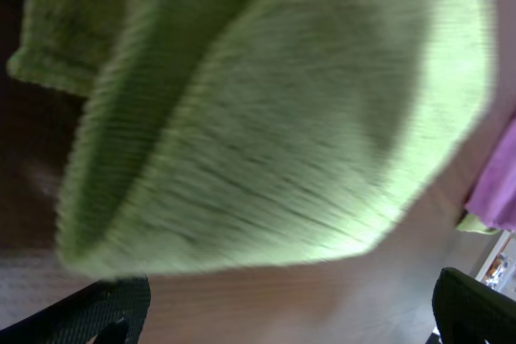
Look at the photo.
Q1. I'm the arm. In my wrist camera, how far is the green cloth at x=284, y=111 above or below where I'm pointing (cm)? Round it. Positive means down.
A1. -5

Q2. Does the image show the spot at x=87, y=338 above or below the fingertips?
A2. below

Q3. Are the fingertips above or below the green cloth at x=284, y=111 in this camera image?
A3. below

